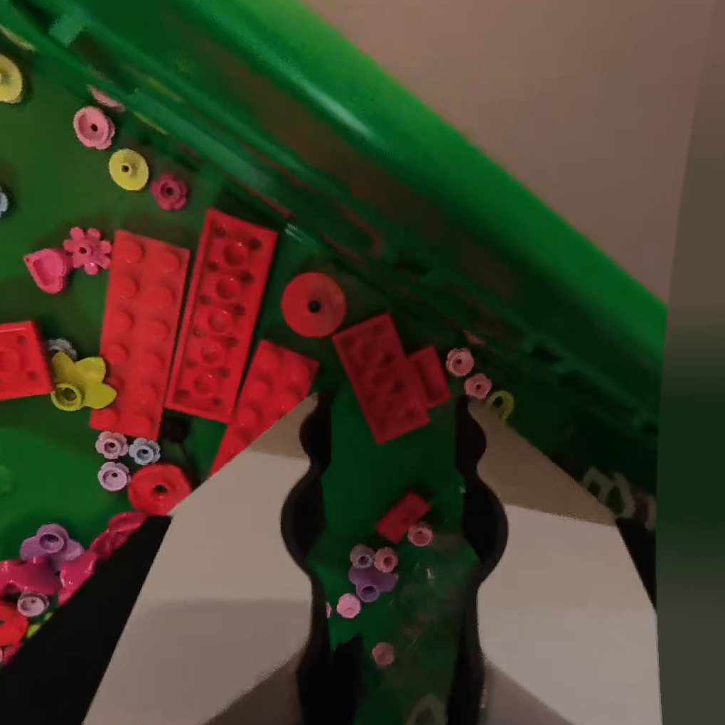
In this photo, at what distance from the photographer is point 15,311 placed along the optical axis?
0.463 ft

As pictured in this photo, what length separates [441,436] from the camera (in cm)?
16.2

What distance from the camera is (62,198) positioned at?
0.451ft

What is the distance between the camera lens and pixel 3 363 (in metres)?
0.136

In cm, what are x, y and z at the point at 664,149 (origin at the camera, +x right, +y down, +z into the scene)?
(7.9, -5.3, 15.5)

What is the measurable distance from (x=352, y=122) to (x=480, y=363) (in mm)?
116

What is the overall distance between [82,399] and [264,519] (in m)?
0.072

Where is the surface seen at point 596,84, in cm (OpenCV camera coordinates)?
(5.8, -6.5, 15.0)

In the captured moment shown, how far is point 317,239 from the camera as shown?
5.59 inches

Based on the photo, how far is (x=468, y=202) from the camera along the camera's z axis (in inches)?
1.98

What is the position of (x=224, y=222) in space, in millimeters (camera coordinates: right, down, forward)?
(-30, -30, 139)

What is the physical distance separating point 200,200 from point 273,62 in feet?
0.326

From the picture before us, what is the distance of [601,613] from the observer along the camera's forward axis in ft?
0.233

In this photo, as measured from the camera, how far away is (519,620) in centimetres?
7.0

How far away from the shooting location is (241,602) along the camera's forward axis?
0.246 ft
